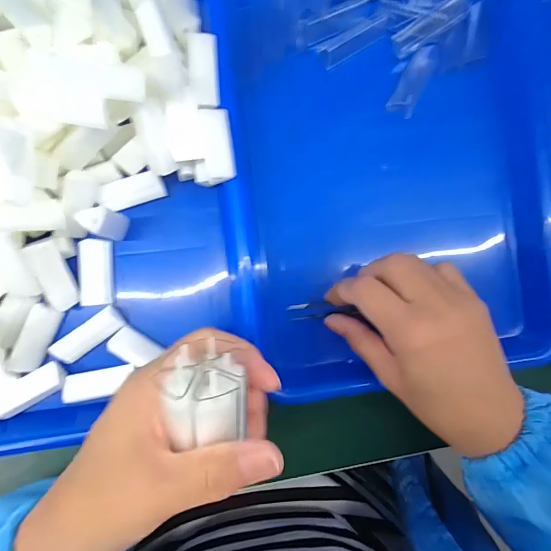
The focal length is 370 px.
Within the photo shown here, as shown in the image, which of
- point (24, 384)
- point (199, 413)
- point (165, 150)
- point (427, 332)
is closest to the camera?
point (199, 413)

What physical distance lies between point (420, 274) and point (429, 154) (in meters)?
0.12

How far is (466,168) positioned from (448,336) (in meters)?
0.16

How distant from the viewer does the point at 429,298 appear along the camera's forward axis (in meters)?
0.22

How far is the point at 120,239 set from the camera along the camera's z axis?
276 mm

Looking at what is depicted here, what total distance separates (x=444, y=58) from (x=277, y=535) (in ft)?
1.27

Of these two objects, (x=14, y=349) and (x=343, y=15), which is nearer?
(x=14, y=349)

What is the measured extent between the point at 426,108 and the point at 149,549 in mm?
417

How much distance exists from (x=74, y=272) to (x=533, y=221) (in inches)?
13.78

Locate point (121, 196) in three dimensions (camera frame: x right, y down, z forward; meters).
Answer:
(-0.108, -0.056, 0.269)

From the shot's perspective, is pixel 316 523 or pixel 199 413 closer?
pixel 199 413

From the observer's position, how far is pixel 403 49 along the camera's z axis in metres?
0.29

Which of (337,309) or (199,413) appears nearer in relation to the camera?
(199,413)

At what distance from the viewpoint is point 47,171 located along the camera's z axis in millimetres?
238

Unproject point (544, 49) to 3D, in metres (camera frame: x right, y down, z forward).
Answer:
(0.222, -0.186, 0.297)

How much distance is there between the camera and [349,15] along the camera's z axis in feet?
0.94

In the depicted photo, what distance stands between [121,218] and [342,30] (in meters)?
0.22

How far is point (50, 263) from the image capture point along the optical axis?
25.4 cm

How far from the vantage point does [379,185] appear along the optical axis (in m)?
0.31

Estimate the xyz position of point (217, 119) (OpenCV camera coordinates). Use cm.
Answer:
(-3.7, -10.2, 24.8)

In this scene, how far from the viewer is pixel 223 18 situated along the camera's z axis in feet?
0.88

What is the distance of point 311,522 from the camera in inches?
11.28

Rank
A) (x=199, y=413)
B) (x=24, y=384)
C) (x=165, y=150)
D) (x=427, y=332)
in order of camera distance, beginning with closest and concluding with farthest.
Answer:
(x=199, y=413) < (x=427, y=332) < (x=165, y=150) < (x=24, y=384)
